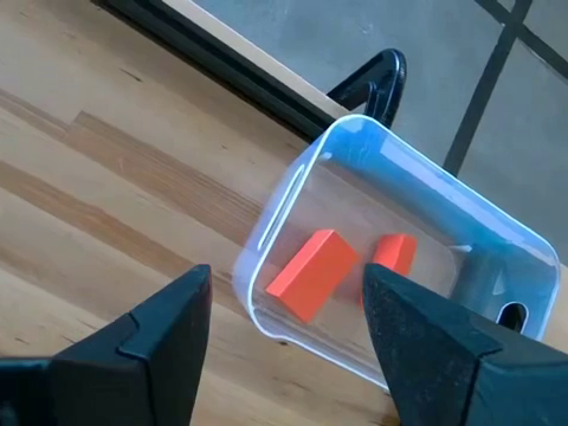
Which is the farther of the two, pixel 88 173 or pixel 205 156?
pixel 205 156

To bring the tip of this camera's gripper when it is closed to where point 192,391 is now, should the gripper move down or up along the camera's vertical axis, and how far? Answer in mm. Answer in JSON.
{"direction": "down", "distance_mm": 21}

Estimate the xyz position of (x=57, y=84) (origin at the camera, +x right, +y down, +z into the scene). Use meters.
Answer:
(-0.154, -0.087, 0.249)

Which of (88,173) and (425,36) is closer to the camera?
(88,173)

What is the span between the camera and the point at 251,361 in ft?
0.92

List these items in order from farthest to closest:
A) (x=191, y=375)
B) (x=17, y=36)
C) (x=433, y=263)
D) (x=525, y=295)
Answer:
(x=433, y=263)
(x=525, y=295)
(x=17, y=36)
(x=191, y=375)

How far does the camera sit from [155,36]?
27.0 cm

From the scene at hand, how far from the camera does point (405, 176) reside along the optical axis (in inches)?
11.41

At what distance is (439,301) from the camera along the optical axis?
84 millimetres

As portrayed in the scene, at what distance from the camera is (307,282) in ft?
0.87

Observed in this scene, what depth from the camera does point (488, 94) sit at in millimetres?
1545

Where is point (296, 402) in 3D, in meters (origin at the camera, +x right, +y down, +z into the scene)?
(0.009, 0.143, 0.289)

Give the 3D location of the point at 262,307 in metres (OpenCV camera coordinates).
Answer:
(-0.017, 0.070, 0.286)

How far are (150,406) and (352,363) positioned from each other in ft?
0.90

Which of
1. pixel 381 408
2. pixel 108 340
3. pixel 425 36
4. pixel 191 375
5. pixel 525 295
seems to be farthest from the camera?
pixel 425 36

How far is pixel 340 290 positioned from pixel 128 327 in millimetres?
258

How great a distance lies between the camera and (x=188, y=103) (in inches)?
11.02

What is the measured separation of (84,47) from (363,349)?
1.012 ft

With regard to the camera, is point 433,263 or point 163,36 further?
point 433,263

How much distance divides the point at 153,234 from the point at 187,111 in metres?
0.09

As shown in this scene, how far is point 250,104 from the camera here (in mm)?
295

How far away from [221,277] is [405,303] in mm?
208

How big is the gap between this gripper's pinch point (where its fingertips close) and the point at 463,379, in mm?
53

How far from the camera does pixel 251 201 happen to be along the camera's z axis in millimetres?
291

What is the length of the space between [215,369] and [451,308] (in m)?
0.23

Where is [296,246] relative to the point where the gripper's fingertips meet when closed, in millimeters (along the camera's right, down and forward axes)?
(7, 7, 190)

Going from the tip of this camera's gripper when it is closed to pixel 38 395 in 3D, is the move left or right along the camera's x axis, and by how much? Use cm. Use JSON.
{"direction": "left", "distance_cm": 2.5}
